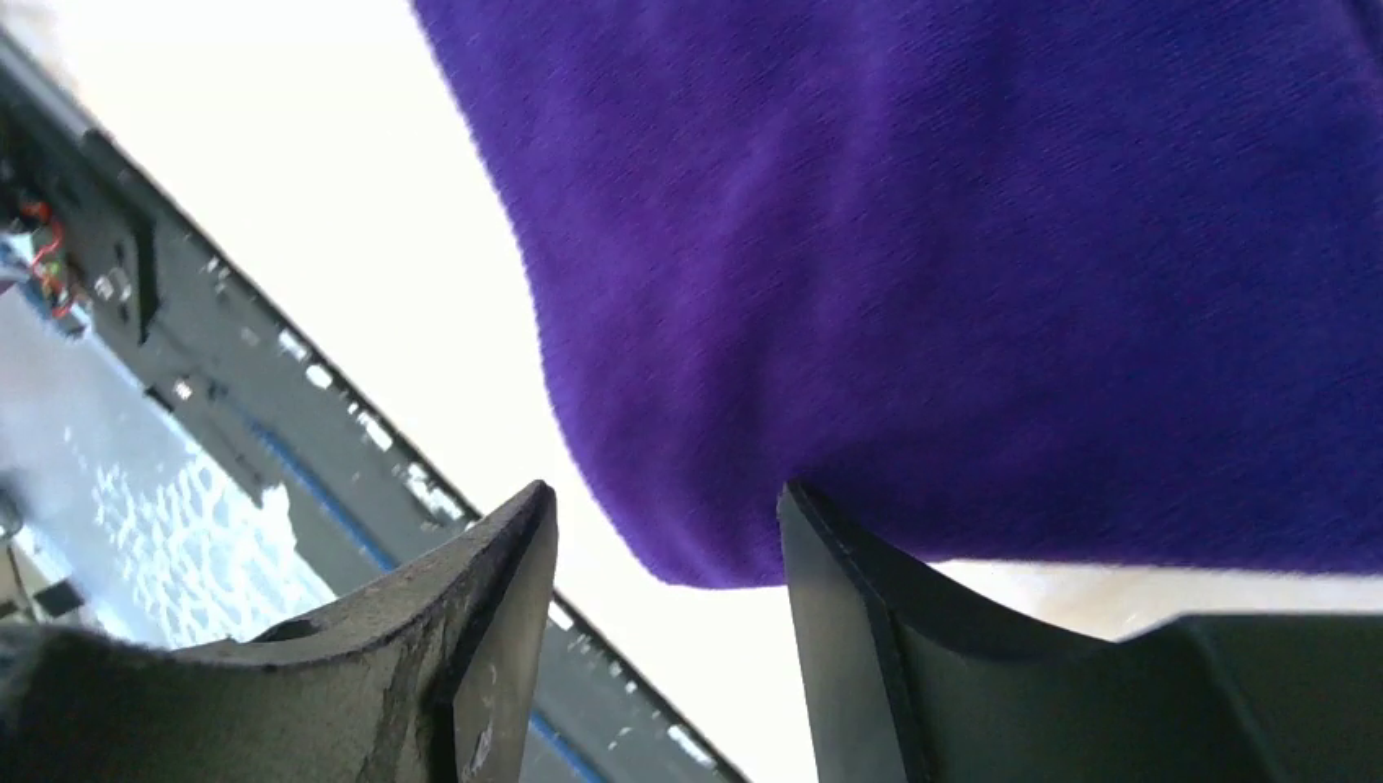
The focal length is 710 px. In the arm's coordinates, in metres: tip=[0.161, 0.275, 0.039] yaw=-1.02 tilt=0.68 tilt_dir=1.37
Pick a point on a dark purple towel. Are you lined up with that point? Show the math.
Dark purple towel: at (953, 243)
Going straight down, the gripper lands at: (701, 468)
Offset right in the image: about 0.046 m
Offset up in the image: about 0.055 m
Image right, in the arm's axes = (cos(yaw), sin(yaw)) = (cos(-1.02), sin(-1.02)) = (0.523, -0.852)
Image up, in the arm's axes = (-sin(yaw), cos(yaw)) = (0.852, 0.523)
Move = offset right * image right + offset up * image up = 0.046 * (0.523, -0.852) + 0.055 * (0.852, 0.523) = (0.071, -0.010) m
Goal = tip + move = (0.161, 0.275) + (0.071, -0.010) = (0.232, 0.265) m
Length of the move = sqrt(0.071^2 + (-0.010)^2) = 0.072 m
Lined up (within 0.02 m)? 0.072 >= 0.02, so no
